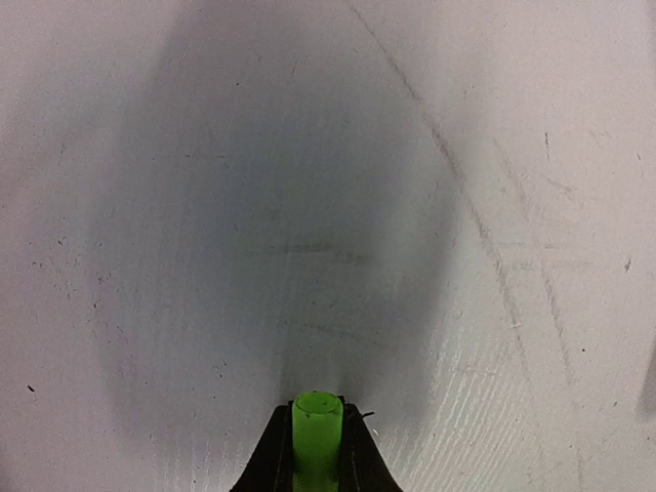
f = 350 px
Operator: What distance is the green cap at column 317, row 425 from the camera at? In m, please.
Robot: 0.075 m
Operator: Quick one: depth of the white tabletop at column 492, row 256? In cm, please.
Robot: 9.4 cm
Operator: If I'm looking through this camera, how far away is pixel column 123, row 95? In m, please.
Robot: 0.084 m
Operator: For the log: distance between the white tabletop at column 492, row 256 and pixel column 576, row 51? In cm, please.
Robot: 8.5 cm
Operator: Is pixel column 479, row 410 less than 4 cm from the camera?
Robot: no
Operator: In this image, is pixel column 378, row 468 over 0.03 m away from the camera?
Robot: yes
